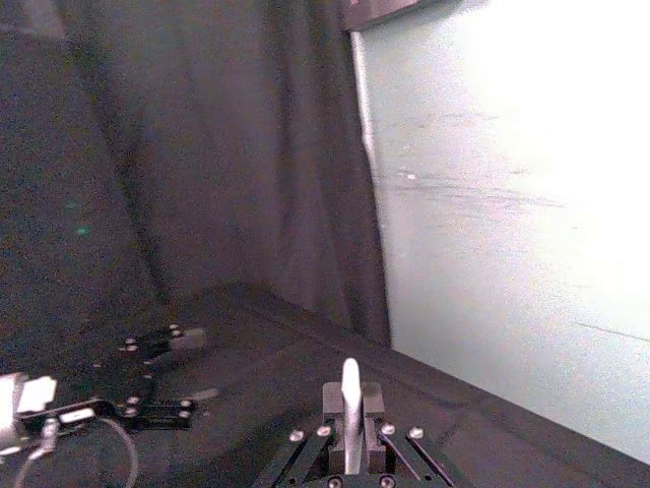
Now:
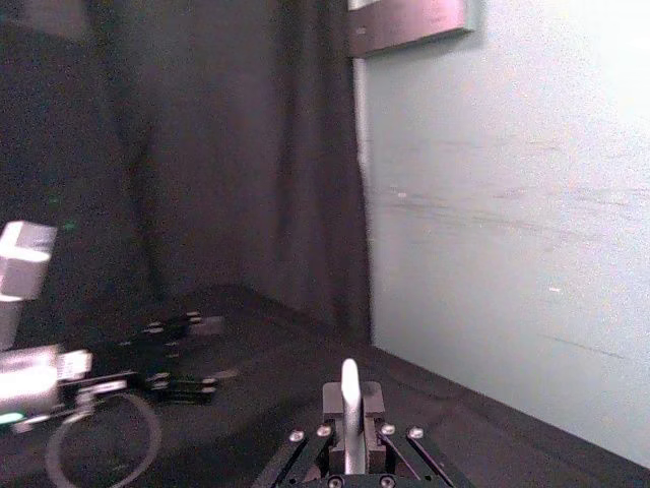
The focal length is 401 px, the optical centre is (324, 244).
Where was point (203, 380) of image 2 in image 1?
[181, 403]
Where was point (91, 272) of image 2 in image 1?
[92, 280]
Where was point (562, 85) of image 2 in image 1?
[583, 39]
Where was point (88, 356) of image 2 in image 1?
[52, 384]
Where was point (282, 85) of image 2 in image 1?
[275, 69]
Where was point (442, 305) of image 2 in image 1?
[461, 293]
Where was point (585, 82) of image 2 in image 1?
[611, 32]
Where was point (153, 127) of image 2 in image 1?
[142, 125]
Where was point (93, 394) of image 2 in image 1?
[58, 426]
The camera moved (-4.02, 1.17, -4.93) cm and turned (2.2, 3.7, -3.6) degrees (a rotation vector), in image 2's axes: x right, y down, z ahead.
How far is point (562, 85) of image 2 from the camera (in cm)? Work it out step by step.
Same point in image 1: (583, 39)
Lens distortion: small
With the camera's turn undone = (583, 39) rotated by (-2.2, -3.7, 3.6) degrees = (555, 80)
Disparity in x = 555 - 562 = -7 px, too small to triangulate
Depth by eye ~ 61.2 cm
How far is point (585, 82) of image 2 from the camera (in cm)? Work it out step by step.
Same point in image 1: (611, 32)
Lens distortion: small
With the camera's turn undone = (611, 32) rotated by (-2.2, -3.7, 3.6) degrees = (580, 76)
Disparity in y = 76 - 82 = -6 px, too small to triangulate
Depth by eye ~ 59.0 cm
